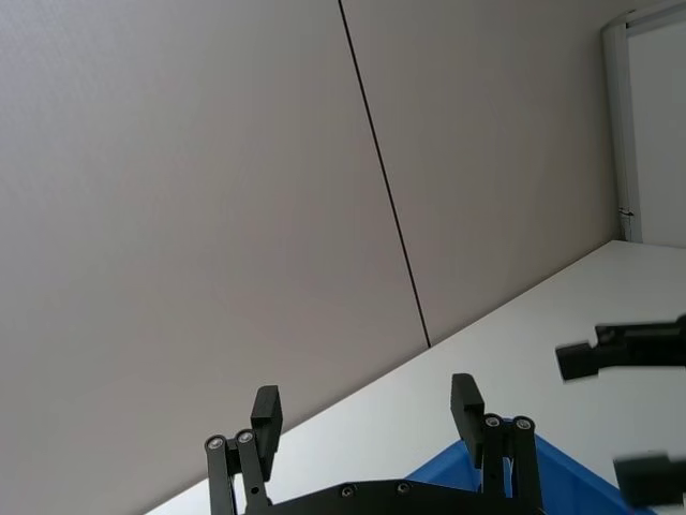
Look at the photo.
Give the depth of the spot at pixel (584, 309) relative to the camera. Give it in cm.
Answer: around 59 cm
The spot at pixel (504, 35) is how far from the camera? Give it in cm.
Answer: around 58 cm
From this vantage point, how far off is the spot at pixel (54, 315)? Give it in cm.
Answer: around 39 cm
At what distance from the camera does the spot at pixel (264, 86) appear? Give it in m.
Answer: around 0.45 m
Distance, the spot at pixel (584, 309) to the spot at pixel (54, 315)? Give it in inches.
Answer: around 25 in
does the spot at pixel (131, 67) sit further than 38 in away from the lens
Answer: no
